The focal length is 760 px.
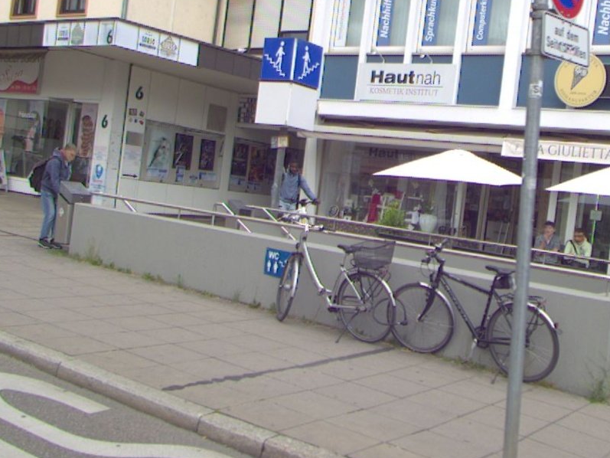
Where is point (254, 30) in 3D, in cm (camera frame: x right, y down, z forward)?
(-123, -479, 1906)

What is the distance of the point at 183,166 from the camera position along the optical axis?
19.2m

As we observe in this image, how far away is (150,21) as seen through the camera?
1820 cm

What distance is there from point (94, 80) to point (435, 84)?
26.0 feet

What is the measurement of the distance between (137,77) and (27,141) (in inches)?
213

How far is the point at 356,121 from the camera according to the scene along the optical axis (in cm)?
1740

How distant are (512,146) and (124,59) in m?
8.72

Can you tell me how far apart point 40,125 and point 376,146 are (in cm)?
836

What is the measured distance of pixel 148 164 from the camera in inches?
727

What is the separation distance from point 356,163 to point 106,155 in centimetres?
599

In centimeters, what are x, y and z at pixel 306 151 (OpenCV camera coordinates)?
(7, -182, 1838)

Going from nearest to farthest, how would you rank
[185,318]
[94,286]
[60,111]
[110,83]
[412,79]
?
[185,318]
[94,286]
[412,79]
[110,83]
[60,111]

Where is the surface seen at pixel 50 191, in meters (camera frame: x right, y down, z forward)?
(-3.70, -0.54, 11.53)

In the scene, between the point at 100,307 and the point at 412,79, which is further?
the point at 412,79

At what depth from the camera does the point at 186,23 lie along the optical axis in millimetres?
18986

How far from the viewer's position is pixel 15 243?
11.7m

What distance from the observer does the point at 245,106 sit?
2015 cm

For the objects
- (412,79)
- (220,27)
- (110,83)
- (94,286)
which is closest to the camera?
(94,286)

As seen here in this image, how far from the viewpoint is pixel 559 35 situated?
13.0 ft

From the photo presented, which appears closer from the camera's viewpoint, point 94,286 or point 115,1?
point 94,286

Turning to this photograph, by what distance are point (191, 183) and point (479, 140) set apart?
8184 millimetres

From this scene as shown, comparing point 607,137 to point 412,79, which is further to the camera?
point 412,79

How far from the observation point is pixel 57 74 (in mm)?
18836
